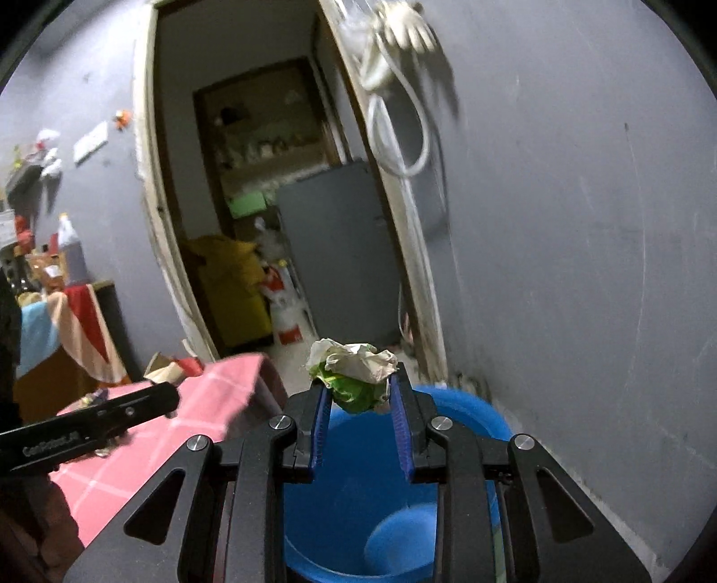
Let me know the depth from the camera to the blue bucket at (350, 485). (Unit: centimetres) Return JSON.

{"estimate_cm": 34.1}

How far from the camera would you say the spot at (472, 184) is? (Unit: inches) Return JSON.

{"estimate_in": 23.0}

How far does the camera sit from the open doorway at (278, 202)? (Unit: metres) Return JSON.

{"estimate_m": 1.007}

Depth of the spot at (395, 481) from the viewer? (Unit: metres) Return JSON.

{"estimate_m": 0.375}

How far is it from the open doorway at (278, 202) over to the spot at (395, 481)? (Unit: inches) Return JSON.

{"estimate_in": 39.3}

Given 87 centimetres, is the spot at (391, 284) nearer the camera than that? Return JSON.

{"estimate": false}

